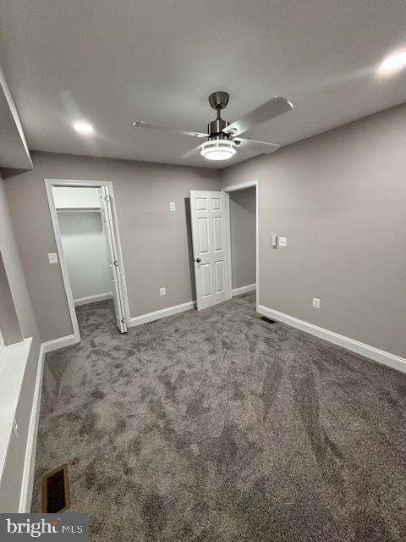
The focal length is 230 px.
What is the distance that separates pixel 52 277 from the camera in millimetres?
2895

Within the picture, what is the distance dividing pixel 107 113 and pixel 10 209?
5.55 feet

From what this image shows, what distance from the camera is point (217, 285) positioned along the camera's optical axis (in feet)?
13.7

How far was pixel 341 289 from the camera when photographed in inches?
103

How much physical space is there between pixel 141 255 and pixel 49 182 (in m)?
1.44

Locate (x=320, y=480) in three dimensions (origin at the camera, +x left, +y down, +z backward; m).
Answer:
(-0.69, 1.24, -1.33)

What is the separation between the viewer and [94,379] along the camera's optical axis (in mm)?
2340

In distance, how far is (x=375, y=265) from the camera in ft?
7.52

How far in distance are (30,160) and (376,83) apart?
3.10 metres

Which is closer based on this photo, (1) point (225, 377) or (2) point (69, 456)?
(2) point (69, 456)

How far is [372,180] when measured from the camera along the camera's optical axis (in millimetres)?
2217

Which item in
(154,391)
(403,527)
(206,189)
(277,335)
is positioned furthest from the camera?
(206,189)

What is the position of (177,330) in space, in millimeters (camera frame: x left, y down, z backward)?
(376, 868, -3283)

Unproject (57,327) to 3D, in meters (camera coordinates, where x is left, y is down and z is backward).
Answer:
(1.92, 0.75, -2.99)

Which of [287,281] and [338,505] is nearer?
[338,505]

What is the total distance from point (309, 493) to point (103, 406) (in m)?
1.63

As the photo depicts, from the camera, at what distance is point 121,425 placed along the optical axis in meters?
1.78

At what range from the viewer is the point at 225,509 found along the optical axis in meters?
1.22

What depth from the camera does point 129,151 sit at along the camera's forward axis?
2799 mm

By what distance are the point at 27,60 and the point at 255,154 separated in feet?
8.82

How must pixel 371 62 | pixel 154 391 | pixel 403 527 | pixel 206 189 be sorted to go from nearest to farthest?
pixel 403 527 → pixel 371 62 → pixel 154 391 → pixel 206 189

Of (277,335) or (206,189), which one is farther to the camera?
(206,189)

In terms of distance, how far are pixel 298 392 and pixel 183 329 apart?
1733 millimetres
